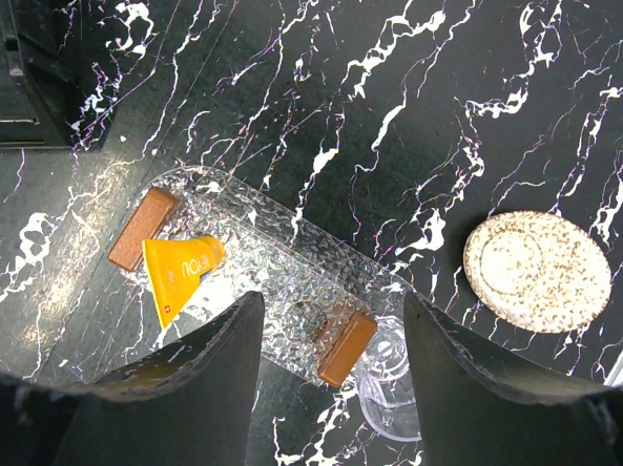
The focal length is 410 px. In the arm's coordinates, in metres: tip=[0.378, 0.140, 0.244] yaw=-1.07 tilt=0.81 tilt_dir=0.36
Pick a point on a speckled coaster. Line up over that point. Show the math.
Speckled coaster: at (536, 269)
Going straight down, the gripper lands at: (305, 260)
Error right in the image ≈ 0.234 m
Error up in the image ≈ -0.020 m
Image right, in the arm's axes = (cos(yaw), sin(yaw)) = (cos(-1.07), sin(-1.07)) = (0.480, -0.877)
Image up, in the arm's axes = (-sin(yaw), cos(yaw)) = (0.877, 0.480)
Move = error right · image right + error up · image up = 0.234 · (0.480, -0.877) + (-0.020) · (0.877, 0.480) = (0.095, -0.215) m
New position = tip + move = (0.378, 0.140) + (0.095, -0.215) = (0.473, -0.075) m
Length of the move = √(0.095² + (-0.215)²) = 0.235 m
Lined up before the move (within 0.02 m)? 0.235 ≥ 0.02, so no
